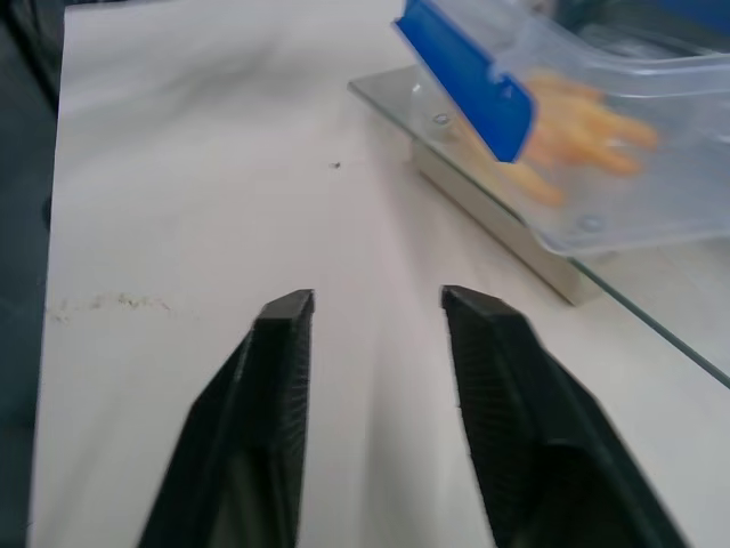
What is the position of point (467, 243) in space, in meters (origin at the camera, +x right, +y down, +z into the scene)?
(0.054, -0.014, 0.222)

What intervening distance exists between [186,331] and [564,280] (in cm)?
16.2

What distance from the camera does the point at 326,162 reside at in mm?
277

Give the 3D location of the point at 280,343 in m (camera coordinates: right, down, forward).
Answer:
(-0.012, 0.011, 0.072)

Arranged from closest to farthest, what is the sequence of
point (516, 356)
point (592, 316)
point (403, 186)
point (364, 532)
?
point (516, 356) → point (364, 532) → point (592, 316) → point (403, 186)

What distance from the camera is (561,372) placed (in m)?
0.07

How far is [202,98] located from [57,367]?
24.0 cm

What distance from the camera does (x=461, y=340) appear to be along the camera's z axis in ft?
0.29

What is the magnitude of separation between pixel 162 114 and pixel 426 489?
0.32 meters

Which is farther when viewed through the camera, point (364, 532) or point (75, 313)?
point (75, 313)

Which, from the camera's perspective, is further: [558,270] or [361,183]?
[361,183]

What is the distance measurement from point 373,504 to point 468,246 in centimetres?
12.9

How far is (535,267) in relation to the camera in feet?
0.66

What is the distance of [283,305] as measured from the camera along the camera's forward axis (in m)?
0.09

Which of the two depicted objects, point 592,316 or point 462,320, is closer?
point 462,320

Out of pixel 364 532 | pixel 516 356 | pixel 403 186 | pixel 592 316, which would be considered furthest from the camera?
pixel 403 186

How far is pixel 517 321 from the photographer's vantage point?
75mm

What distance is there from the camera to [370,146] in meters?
0.29

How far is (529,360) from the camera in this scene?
67 mm

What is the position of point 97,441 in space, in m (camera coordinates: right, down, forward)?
(-0.091, 0.059, 0.158)

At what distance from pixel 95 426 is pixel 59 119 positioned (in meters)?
0.28

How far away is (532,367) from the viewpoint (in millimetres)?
66
